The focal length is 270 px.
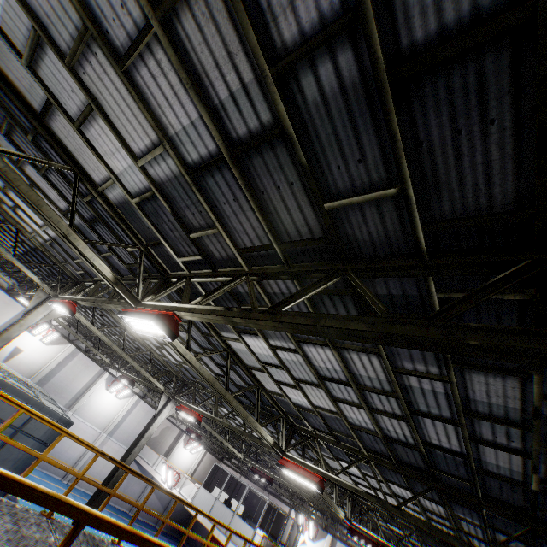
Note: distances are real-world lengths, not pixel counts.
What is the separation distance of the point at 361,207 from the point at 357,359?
3295 millimetres

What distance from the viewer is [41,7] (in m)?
3.39

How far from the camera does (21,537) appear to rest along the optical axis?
4570 millimetres

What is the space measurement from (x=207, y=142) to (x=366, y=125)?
2.02m

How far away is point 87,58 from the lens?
3.58 m

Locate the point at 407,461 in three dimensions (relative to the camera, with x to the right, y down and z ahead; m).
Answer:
(3.66, 5.13, 7.48)

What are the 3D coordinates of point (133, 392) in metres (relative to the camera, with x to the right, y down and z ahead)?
(-14.14, 12.06, 27.67)

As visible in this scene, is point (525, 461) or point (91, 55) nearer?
point (91, 55)

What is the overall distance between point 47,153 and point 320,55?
246 inches

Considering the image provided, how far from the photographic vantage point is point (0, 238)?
46.0 feet

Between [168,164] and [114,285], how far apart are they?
10.1 ft

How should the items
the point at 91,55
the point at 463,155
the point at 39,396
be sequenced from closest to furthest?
1. the point at 463,155
2. the point at 91,55
3. the point at 39,396

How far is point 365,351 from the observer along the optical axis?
4.83m

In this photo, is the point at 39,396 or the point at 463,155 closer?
the point at 463,155

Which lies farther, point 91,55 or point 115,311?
point 115,311

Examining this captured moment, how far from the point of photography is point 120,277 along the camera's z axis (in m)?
8.66

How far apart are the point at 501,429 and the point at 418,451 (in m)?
2.62

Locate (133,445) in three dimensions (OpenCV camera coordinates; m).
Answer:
(-6.74, 8.30, 13.19)

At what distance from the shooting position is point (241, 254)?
15.7 ft

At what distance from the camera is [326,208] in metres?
3.25

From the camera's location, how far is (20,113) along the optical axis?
5254 millimetres

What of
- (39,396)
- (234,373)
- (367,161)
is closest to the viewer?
(367,161)

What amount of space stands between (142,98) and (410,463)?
10056mm
